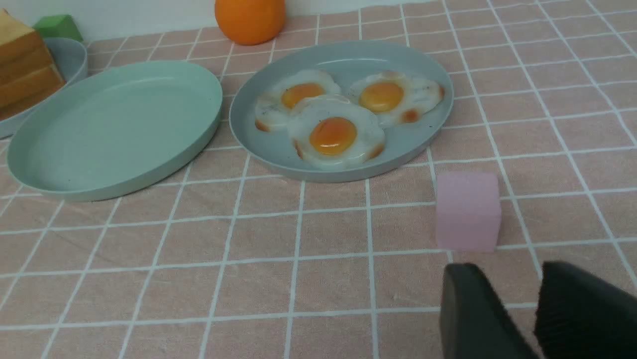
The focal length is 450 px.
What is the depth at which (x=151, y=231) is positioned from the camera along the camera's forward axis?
12.58 inches

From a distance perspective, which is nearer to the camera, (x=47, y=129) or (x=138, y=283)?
(x=138, y=283)

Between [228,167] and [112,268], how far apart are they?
0.11 meters

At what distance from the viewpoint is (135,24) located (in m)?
0.56

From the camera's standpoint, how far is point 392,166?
325mm

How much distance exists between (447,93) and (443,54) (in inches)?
3.31

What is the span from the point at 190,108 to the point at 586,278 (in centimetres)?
38.4

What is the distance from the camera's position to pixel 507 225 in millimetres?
284

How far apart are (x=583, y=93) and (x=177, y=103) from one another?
0.35 meters

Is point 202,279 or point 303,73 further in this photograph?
point 303,73

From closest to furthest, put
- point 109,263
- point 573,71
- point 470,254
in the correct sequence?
point 470,254, point 109,263, point 573,71

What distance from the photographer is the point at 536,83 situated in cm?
38.4

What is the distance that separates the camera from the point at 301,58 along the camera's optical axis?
0.44m

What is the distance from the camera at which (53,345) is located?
10.48 inches

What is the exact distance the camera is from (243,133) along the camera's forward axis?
14.82 inches

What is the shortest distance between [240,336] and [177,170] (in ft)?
0.53

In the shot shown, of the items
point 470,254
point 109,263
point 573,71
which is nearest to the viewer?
point 470,254

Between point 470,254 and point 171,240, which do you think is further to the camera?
point 171,240

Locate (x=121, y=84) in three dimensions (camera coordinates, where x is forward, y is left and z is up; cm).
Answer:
(46.5, 21.2, 10.6)

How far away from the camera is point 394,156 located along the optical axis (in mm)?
319

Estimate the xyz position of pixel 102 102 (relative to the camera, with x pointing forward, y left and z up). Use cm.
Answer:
(45.1, 22.4, 8.4)

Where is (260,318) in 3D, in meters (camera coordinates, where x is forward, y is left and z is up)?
(0.260, 0.039, -0.075)

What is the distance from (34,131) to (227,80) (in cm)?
18.0
